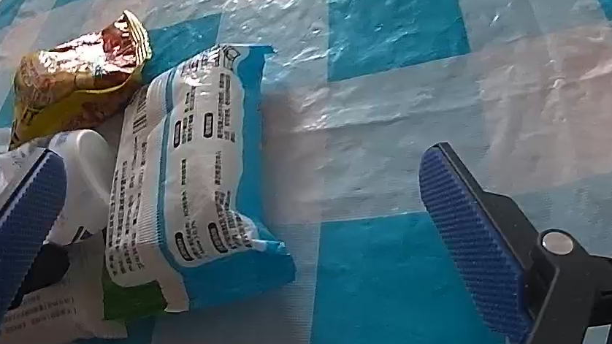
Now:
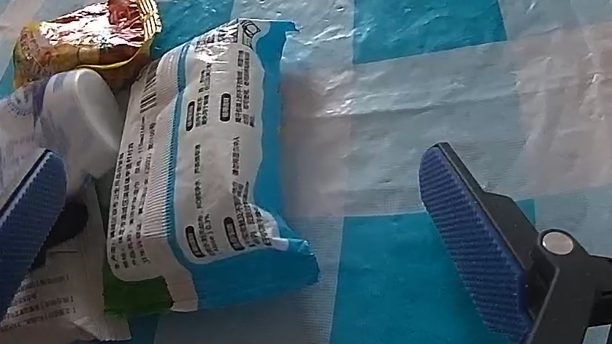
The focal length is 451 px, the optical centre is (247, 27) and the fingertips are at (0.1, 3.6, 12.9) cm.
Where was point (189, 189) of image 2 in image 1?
[177, 200]
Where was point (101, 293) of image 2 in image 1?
[101, 300]
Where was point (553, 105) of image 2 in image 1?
[516, 111]
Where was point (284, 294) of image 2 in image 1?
[266, 292]
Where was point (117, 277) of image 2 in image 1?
[115, 283]
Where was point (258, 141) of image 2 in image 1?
[239, 155]
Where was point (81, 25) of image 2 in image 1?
[77, 53]
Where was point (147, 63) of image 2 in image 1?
[139, 87]
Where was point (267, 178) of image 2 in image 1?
[248, 189]
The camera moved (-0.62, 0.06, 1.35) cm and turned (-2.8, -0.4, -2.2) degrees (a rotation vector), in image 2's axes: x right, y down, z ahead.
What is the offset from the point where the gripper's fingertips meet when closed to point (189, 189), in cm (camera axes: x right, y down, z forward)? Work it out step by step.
Same point in image 1: (177, 200)
Lens distortion: too large to triangulate
Estimated depth: about 11.5 cm
Right of the camera: about -1.6 cm
Down from the camera: about 4.4 cm
Offset = (right, down, depth) - fingertips = (-1.6, 4.4, 11.5) - (0.1, 3.6, 12.9) = (-1.7, 0.8, -1.4) cm
Would closing now pinch that exact spot? yes
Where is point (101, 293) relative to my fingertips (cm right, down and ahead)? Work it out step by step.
Same point in image 1: (101, 300)
Lens distortion: too large to triangulate
Estimated depth: about 12.5 cm
Right of the camera: about -4.8 cm
Down from the camera: about 8.9 cm
Offset = (right, down, depth) - fingertips = (-4.8, 8.9, 12.5) - (0.1, 3.6, 12.9) = (-4.9, 5.3, -0.4) cm
Would closing now pinch that exact spot? no
